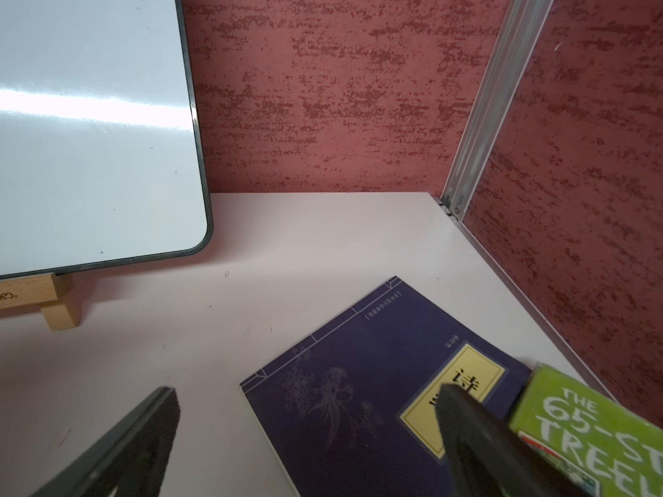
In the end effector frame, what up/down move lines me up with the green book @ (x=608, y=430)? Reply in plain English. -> On the wrist cam picture, the green book @ (x=608, y=430) is away from where the fingers aim, vertically, by 8.7 centimetres down.
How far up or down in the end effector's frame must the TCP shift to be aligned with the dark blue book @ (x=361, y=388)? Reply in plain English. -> The TCP, moving up or down in the gripper frame to center on the dark blue book @ (x=361, y=388), needs to go 9.5 centimetres down.
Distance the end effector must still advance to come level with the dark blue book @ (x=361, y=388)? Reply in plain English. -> To be level with the dark blue book @ (x=361, y=388), the gripper must still advance 8.0 centimetres.
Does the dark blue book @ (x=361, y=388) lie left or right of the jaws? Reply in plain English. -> Relative to the gripper, the dark blue book @ (x=361, y=388) is on the right.
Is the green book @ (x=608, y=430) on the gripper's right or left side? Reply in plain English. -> With respect to the fingers, the green book @ (x=608, y=430) is located on the right.
